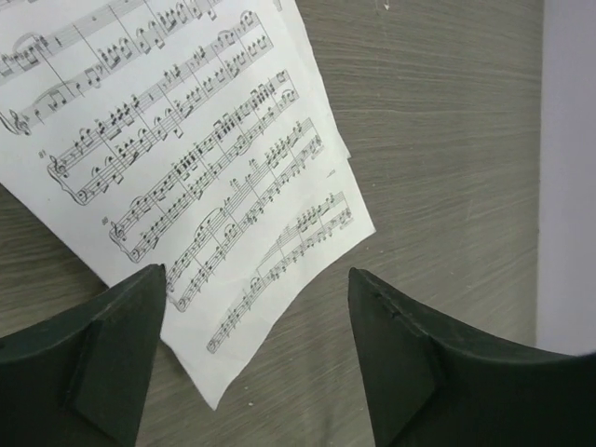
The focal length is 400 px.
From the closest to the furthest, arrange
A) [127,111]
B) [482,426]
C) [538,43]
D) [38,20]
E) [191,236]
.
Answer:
[482,426], [38,20], [127,111], [191,236], [538,43]

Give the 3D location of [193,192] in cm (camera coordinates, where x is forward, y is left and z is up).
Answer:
(24.2, 6.4, 1.9)

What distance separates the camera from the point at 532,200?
2.126 feet

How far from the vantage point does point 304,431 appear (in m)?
0.33

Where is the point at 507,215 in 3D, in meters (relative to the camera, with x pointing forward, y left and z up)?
(0.586, -0.290, 0.011)

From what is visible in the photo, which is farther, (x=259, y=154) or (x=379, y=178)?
(x=379, y=178)

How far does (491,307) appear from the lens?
57.0 centimetres

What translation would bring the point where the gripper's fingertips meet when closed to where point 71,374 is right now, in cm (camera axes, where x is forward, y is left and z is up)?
(-7.5, 2.8, -1.0)

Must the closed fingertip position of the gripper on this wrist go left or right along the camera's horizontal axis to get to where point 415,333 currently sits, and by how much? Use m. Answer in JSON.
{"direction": "right", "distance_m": 0.041}

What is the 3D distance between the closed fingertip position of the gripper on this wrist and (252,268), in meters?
0.13

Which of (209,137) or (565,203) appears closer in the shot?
(209,137)

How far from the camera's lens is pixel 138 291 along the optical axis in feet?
0.37

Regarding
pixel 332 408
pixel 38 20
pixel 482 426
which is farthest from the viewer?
pixel 332 408

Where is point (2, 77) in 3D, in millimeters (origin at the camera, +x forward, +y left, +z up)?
(169, 133, 66)

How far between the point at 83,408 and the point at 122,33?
0.651 ft

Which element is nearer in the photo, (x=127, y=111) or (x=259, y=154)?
(x=127, y=111)

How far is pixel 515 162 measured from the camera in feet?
1.94

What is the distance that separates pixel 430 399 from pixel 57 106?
0.20 meters

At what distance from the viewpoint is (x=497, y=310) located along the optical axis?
0.59m

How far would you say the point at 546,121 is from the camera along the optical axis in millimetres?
660

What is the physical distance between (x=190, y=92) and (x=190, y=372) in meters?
0.17

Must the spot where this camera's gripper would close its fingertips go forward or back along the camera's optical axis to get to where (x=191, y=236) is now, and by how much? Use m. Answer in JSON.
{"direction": "forward", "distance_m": 0.092}

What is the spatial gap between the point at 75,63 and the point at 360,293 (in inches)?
7.00

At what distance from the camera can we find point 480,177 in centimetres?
51.8

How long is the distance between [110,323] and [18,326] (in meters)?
0.13

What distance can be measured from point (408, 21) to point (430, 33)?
4.1cm

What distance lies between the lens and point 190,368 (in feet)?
0.73
